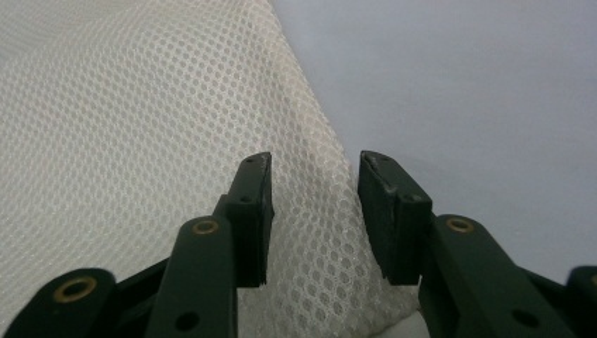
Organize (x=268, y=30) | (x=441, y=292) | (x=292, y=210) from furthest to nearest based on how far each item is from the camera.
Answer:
(x=268, y=30), (x=292, y=210), (x=441, y=292)

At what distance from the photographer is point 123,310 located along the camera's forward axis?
0.187 ft

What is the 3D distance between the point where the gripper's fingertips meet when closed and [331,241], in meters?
0.02

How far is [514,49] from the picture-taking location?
137mm

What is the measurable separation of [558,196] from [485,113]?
44 mm

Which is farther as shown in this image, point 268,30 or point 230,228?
point 268,30

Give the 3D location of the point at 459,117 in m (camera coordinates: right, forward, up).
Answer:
(0.074, 0.140, 0.023)

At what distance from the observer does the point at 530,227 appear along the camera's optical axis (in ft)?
0.40

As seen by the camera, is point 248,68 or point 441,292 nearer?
point 441,292

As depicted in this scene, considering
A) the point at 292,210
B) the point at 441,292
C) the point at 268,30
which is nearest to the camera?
the point at 441,292

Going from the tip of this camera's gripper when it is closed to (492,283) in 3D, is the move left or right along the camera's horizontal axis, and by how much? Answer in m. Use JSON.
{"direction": "right", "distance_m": 0.025}

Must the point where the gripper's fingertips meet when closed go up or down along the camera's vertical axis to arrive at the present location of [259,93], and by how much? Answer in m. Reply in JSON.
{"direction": "up", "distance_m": 0.039}

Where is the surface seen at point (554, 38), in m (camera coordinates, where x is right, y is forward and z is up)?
(0.110, 0.130, 0.056)

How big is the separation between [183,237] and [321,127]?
2.59 inches

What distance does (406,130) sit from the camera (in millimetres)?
144

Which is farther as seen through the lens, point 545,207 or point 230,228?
point 545,207

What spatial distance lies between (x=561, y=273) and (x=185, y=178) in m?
0.15

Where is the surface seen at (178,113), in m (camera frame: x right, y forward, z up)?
(-0.054, 0.137, 0.025)

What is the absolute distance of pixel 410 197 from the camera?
0.07 meters

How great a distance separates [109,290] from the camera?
0.05m

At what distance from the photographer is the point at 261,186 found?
0.08 meters

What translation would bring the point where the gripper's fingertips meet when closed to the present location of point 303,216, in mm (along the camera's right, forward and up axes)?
(-7, -6, -10)

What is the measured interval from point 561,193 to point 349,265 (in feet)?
0.31

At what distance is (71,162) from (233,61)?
0.09 metres

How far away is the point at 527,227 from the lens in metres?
0.12

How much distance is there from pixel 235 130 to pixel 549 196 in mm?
130

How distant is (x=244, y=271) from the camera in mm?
76
